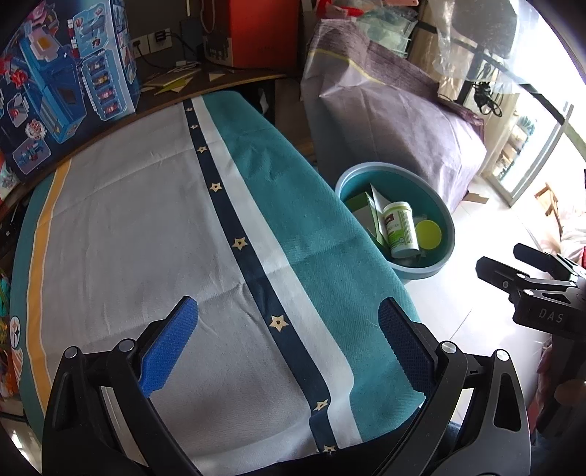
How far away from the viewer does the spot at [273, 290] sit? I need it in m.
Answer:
About 0.208 meters
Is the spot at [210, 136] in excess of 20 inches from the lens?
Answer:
Nope
